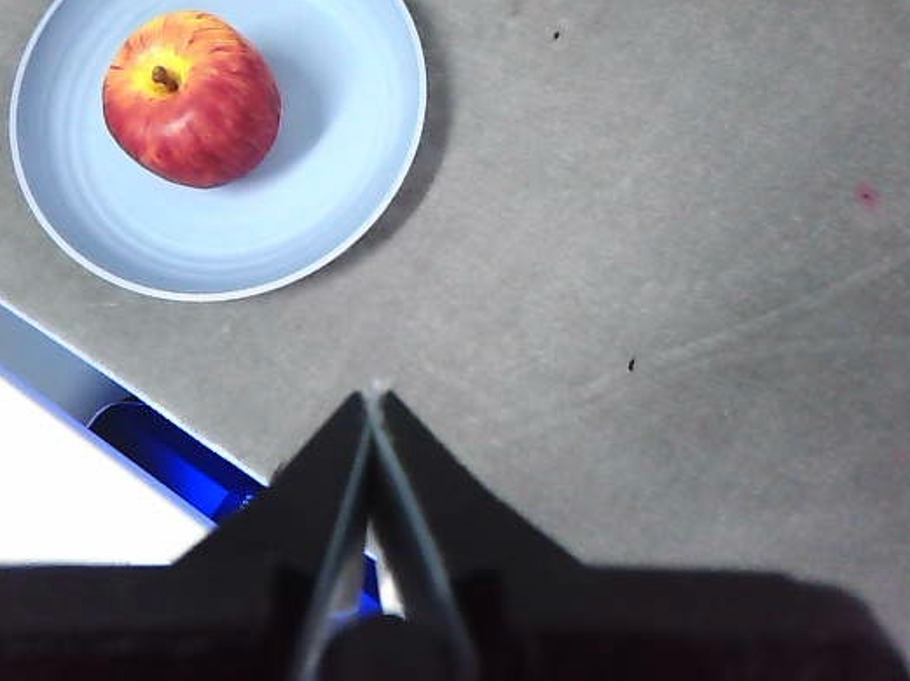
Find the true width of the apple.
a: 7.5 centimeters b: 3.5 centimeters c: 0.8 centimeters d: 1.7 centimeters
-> a: 7.5 centimeters
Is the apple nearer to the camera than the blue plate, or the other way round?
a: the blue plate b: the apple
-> b: the apple
